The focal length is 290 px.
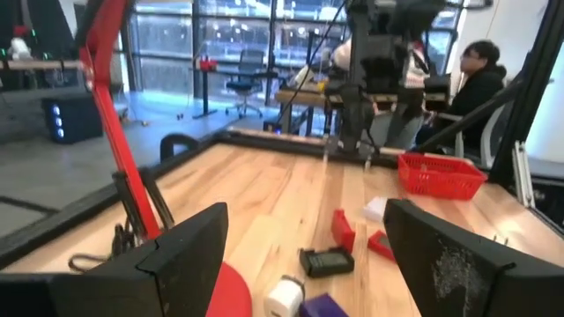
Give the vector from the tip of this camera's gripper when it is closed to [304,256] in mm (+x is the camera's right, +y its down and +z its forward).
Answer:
(16, 100, 246)

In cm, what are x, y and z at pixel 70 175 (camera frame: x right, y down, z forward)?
(-182.6, 12.4, 242.6)

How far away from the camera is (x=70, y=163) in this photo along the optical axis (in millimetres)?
2663

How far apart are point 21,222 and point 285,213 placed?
2108 mm

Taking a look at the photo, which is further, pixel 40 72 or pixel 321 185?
pixel 40 72

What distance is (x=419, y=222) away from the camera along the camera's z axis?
0.09 meters

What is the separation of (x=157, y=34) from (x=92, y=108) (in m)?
1.71

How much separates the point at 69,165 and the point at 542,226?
10.704 feet

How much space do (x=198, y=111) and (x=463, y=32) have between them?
3.82m

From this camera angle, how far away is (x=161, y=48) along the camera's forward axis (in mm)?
4432

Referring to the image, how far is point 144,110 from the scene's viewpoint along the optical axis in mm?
4271

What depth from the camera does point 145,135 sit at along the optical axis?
3377mm

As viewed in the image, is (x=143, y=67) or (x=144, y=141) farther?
(x=143, y=67)

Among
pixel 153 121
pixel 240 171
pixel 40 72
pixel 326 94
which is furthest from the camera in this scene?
pixel 153 121

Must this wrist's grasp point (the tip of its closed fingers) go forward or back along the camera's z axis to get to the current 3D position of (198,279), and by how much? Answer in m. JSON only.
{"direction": "back", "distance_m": 0.032}

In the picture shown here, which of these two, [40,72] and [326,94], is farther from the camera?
[40,72]

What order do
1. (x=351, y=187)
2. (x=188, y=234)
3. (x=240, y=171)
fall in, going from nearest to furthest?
(x=188, y=234) → (x=351, y=187) → (x=240, y=171)

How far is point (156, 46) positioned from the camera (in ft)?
14.54

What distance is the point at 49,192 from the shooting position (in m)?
2.14

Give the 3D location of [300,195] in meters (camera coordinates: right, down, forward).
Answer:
(0.033, 0.066, 0.547)

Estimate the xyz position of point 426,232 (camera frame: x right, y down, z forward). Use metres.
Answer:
(0.041, 0.020, 0.081)

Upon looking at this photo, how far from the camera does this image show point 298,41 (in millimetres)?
4132

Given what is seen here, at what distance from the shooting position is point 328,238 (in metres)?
0.42

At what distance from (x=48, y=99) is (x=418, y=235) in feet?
13.02

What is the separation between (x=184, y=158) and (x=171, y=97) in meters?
4.42

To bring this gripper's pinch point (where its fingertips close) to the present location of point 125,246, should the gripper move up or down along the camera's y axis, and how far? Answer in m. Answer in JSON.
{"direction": "down", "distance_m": 0.081}

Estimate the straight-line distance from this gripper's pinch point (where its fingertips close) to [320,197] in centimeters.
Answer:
44.2
